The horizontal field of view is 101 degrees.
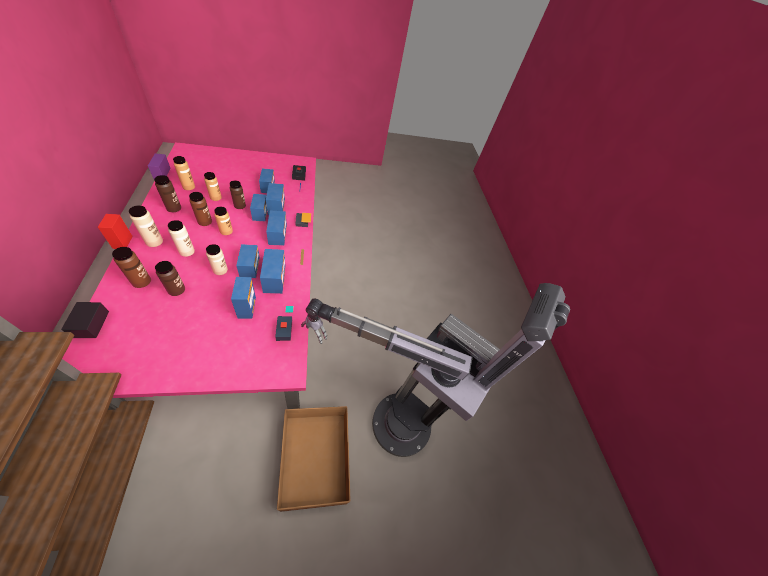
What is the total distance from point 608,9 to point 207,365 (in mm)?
4291

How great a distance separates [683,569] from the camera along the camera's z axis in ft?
6.97

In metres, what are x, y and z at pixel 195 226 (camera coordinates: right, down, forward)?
(-1.442, -0.470, 2.427)

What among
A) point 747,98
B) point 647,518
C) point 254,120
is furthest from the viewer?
point 254,120

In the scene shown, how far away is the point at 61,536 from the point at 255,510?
94.5 cm

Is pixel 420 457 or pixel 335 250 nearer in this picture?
pixel 420 457

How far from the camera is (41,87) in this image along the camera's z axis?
7.750ft

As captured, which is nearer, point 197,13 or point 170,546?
point 170,546

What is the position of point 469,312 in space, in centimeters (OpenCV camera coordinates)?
(91.9, 26.3, 341.2)

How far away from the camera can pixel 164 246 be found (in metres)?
2.27

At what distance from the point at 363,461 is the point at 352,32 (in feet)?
13.91

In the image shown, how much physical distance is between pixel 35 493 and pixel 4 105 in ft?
7.97

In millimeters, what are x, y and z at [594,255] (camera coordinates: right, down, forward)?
(1908, -295, 2876)

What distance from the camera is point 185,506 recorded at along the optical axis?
2.03 meters

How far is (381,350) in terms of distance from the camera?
116.14 inches

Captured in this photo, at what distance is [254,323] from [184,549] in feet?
4.61

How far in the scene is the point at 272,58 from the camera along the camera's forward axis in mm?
3586

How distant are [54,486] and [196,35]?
4.09 m

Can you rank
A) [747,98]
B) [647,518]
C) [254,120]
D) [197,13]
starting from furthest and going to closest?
[254,120], [197,13], [647,518], [747,98]

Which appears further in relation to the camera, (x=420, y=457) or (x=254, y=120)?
(x=254, y=120)

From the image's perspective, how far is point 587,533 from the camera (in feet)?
7.73

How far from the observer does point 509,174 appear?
4.20m

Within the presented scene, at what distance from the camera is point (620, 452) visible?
2.58 metres
